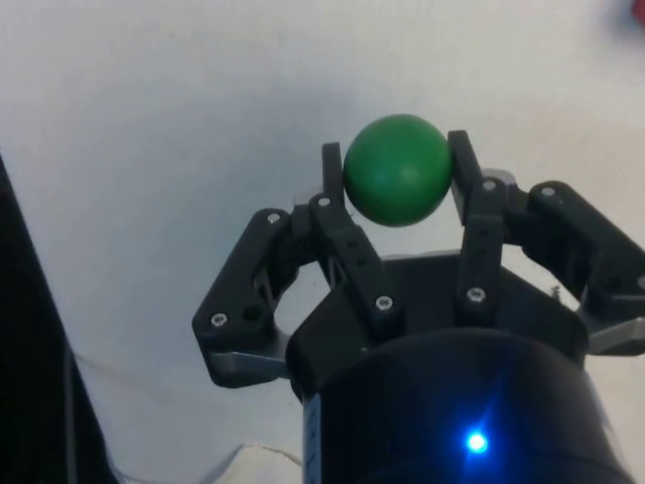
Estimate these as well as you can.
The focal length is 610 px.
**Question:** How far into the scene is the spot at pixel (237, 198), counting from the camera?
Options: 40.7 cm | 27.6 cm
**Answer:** 40.7 cm

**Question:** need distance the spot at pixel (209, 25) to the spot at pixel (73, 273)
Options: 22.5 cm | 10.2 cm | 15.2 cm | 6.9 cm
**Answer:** 22.5 cm

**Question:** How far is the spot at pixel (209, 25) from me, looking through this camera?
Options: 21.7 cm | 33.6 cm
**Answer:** 33.6 cm

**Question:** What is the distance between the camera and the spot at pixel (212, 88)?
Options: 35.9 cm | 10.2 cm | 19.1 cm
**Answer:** 35.9 cm

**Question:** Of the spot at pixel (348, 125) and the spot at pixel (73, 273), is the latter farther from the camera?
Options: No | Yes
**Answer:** Yes

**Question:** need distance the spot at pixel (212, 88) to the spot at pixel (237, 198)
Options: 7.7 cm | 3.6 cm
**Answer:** 7.7 cm

